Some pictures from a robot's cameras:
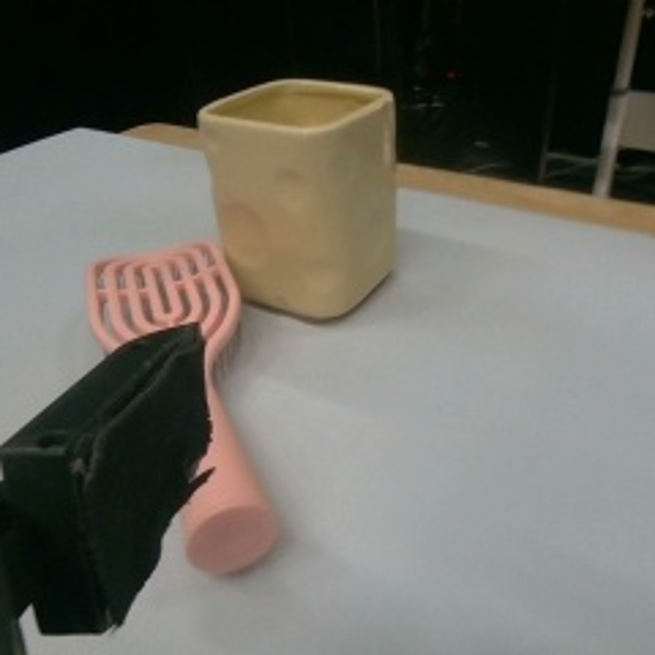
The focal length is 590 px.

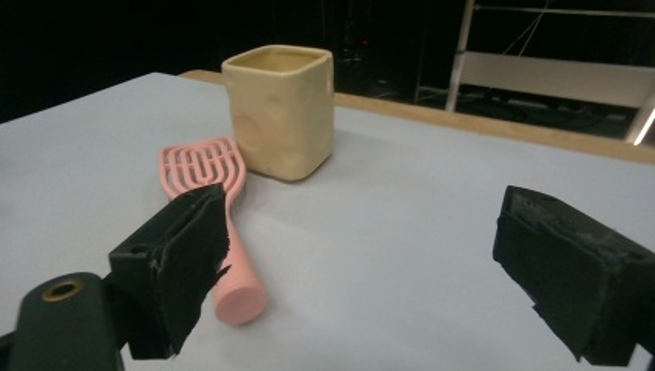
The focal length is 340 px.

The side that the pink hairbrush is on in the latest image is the left.
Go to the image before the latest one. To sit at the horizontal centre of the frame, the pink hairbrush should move right.
